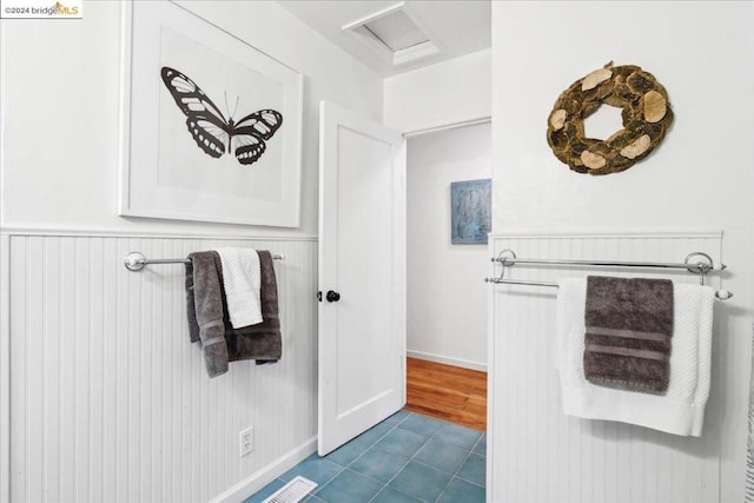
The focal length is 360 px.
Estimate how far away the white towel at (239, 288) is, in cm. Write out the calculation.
Opposite edges: (235, 247), (251, 326)
Real span ≈ 33.5 cm
Apparent span = √((251 − 235)² + (326 − 247)²) = 81 px
Depth = focal length × real span / apparent span = 360 × 33.5 / 81 = 148.9 cm
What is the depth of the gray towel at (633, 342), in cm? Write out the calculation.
Opposite edges: (628, 277), (628, 391)
Real span ≈ 36.2 cm
Apparent span = 391 − 277 = 114 px
Depth = focal length × real span / apparent span = 360 × 36.2 / 114 = 114.3 cm
